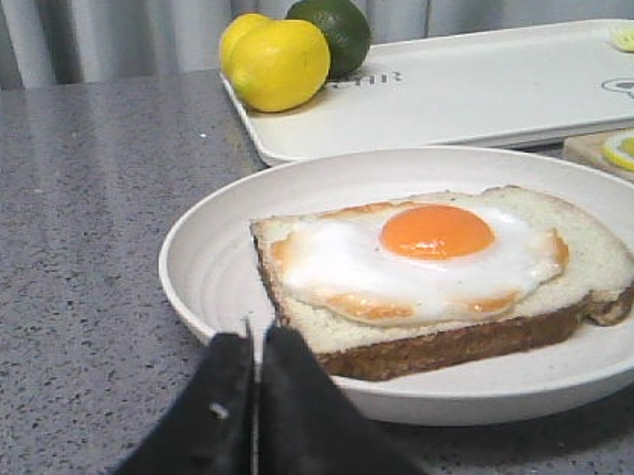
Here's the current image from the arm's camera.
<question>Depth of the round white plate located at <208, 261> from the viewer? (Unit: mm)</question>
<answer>About 313 mm from the camera.</answer>
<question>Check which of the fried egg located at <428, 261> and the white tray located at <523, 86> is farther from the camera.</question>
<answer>It's the white tray.</answer>
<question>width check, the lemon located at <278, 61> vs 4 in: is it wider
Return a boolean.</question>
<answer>False</answer>
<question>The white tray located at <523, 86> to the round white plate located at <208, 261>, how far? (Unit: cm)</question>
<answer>Best guess: 34.6 cm.</answer>
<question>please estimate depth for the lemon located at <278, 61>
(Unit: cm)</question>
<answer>Approximately 51.4 cm.</answer>
